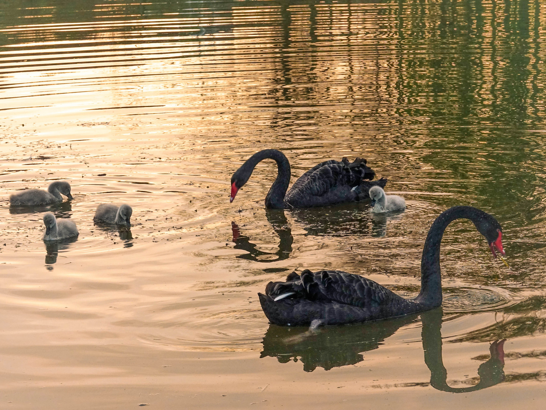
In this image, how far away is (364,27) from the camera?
44963mm

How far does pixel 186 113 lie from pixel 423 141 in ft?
19.5

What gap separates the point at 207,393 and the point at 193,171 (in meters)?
10.0

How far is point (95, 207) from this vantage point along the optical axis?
1700 cm

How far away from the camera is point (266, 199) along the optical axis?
56.2ft

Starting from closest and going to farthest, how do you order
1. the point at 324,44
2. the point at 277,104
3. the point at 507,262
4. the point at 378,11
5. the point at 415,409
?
the point at 415,409 < the point at 507,262 < the point at 277,104 < the point at 324,44 < the point at 378,11

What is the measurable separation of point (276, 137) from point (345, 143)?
142 cm

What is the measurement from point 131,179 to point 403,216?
14.3 ft

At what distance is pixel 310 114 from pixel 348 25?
2156 centimetres

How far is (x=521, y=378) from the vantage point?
9.26 meters

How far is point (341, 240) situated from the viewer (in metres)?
14.6

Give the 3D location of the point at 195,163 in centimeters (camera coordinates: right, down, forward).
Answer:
(-104, -55, 1980)

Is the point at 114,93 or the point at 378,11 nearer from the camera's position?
the point at 114,93

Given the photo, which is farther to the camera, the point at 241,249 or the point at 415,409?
the point at 241,249

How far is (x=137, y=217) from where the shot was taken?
1617 cm

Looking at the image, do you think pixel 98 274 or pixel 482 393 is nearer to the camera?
pixel 482 393

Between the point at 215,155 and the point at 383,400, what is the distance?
38.6 feet

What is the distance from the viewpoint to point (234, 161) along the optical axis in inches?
776

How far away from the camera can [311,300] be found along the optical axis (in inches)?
421

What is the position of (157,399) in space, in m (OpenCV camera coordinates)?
(-0.72, 1.21, 9.22)

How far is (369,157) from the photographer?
19.6m

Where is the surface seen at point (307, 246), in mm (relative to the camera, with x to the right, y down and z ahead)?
(335, 409, 14406)

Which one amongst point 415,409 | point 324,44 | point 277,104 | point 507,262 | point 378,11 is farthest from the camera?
point 378,11
